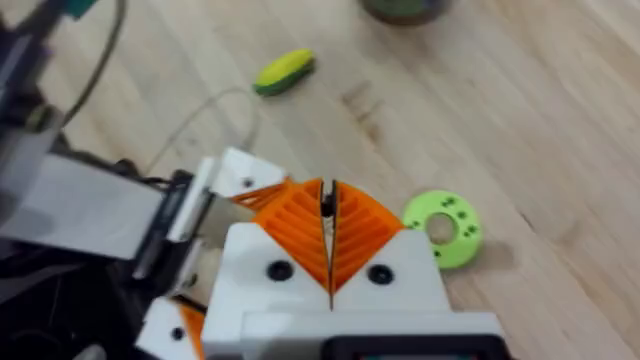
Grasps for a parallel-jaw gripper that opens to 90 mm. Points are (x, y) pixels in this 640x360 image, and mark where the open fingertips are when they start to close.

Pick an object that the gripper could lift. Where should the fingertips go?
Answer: [[275, 57], [287, 99]]

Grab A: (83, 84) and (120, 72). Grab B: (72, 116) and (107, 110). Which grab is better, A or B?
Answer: A

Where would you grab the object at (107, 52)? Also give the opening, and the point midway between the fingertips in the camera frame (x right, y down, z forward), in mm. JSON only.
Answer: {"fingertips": [[87, 74], [121, 68]], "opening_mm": 54, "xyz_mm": [-327, -153, 544]}

